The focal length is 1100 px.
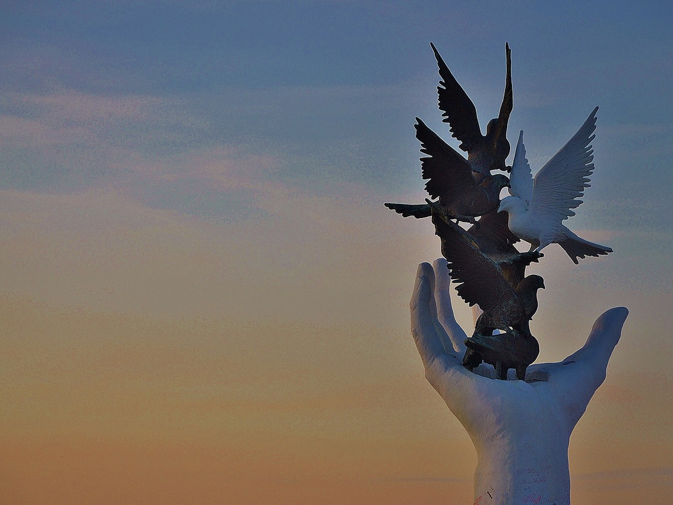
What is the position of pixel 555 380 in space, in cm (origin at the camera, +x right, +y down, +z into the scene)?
(343, 201, 1728)

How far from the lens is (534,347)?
17296mm

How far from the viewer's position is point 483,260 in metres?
17.0

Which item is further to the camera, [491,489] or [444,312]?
[444,312]

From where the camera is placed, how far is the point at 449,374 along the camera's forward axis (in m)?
16.8

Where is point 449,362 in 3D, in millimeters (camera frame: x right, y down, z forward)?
(1759, 1699, 17062)

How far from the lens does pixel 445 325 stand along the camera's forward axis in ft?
62.0

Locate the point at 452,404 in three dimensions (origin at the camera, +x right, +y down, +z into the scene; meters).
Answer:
(1.77, 2.31, 16.72)

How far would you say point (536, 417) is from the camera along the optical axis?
16.3 meters

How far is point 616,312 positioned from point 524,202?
282 centimetres

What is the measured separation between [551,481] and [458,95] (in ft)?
20.8

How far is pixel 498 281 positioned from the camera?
17124 mm

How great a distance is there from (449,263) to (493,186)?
1.66 meters

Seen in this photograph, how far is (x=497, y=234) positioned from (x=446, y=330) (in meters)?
2.00

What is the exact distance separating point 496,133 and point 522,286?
2661mm

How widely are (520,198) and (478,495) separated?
4635 millimetres

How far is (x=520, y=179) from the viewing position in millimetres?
17390

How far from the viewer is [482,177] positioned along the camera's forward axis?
17734 mm

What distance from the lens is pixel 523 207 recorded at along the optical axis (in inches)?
678
